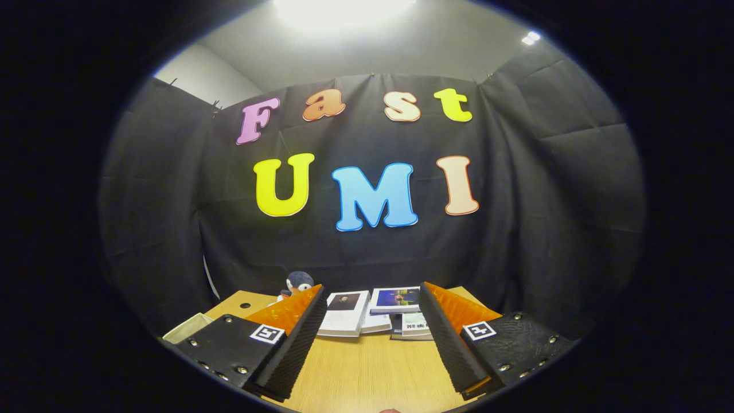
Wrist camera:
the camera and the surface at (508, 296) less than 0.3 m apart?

No

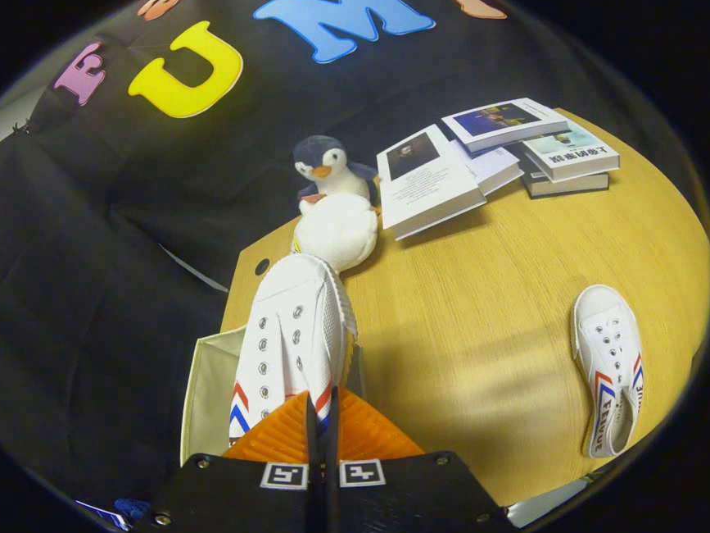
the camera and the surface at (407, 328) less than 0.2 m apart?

No

